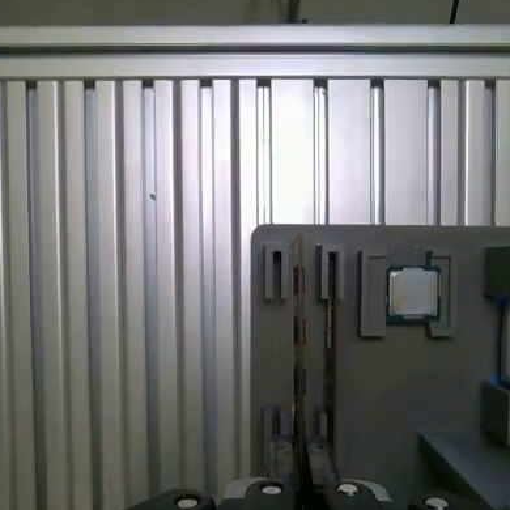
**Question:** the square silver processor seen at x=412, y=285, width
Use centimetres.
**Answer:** 3.3 centimetres

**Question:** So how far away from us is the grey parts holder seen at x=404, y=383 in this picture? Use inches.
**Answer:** 13.8 inches

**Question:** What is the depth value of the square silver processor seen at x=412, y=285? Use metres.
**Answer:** 0.336 metres

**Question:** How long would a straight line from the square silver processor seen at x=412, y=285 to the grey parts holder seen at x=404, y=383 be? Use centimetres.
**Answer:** 6.8 centimetres

